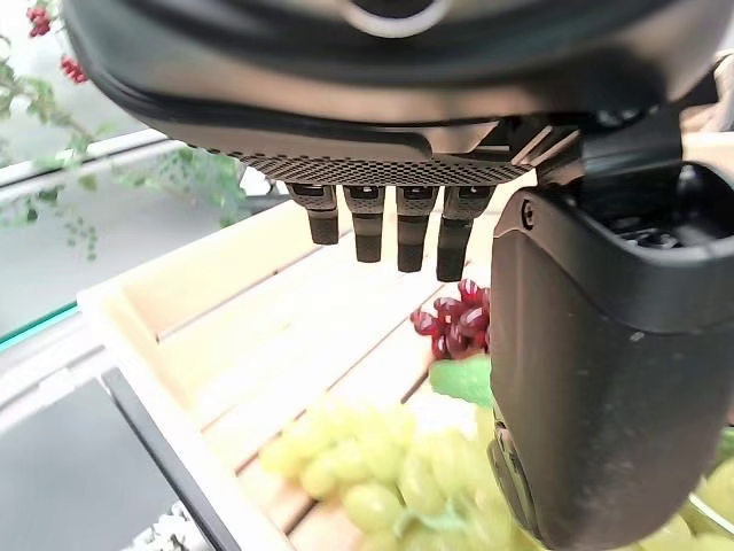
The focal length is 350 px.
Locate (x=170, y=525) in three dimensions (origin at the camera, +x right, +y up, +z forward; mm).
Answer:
(-144, -158, 231)

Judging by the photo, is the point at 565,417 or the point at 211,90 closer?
the point at 211,90

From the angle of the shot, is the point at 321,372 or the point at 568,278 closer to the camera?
the point at 568,278

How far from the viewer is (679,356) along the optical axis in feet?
0.202

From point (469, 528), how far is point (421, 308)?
209 mm

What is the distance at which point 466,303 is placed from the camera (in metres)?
0.292

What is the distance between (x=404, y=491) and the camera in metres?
0.183

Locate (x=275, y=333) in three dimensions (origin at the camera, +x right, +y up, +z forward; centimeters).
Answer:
(-12.0, -5.0, 38.1)

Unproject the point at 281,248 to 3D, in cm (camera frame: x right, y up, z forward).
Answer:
(-11.6, 4.3, 38.5)

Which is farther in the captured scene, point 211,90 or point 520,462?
point 520,462

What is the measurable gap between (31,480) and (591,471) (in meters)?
0.439

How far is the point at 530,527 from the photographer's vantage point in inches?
4.04

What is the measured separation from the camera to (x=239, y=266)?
357 mm

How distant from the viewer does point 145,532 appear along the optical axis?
0.232 meters

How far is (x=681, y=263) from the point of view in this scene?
2.08 inches

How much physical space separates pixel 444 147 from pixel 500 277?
1.40 inches

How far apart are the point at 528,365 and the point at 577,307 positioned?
2.4 centimetres

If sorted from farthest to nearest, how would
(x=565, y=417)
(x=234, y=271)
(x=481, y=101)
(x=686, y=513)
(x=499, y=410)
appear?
(x=234, y=271)
(x=686, y=513)
(x=499, y=410)
(x=565, y=417)
(x=481, y=101)

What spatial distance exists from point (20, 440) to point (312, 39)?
0.503 metres

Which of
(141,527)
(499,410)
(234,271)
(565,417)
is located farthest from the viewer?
(234,271)

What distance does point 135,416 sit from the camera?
0.334 m

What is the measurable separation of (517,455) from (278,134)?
0.332 feet

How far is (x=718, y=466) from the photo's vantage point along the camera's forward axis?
6.07 inches
